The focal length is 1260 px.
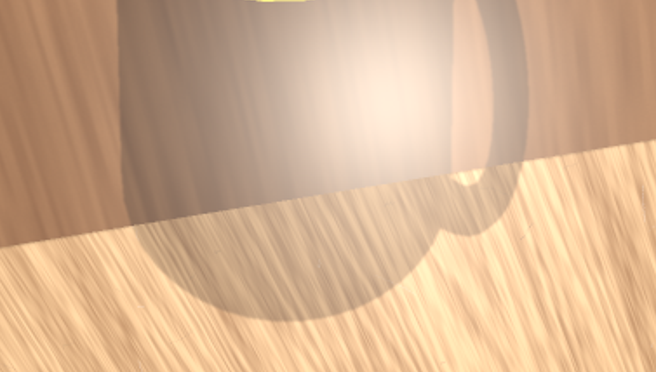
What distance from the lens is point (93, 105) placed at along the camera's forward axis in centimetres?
37.8

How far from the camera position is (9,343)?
1.380 ft

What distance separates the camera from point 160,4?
36.2cm

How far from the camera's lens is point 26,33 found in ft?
1.201

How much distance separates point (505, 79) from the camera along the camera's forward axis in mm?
377

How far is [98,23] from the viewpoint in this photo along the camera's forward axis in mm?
365

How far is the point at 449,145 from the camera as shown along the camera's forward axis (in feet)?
1.270

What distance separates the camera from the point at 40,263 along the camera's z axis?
0.406 meters
